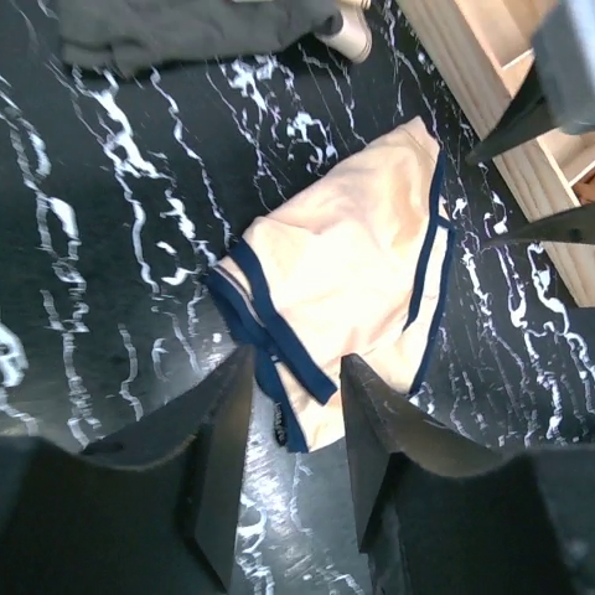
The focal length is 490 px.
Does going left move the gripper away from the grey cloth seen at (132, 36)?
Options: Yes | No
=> No
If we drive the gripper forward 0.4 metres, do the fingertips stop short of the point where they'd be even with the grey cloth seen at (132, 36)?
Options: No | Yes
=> No
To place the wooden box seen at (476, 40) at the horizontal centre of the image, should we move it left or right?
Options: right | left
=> left
